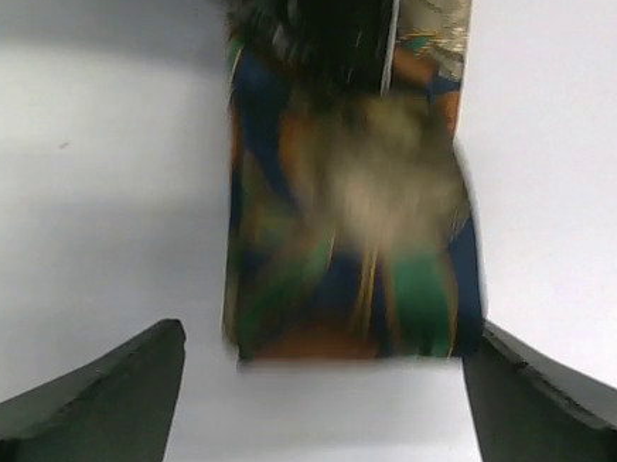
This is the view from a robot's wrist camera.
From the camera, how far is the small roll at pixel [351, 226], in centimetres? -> 11.6
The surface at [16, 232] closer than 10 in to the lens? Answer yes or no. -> Yes
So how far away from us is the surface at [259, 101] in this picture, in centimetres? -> 12.6
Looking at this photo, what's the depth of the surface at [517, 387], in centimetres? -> 10.5
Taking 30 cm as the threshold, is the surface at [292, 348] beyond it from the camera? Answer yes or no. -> No
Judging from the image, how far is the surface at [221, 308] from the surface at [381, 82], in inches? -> 3.0
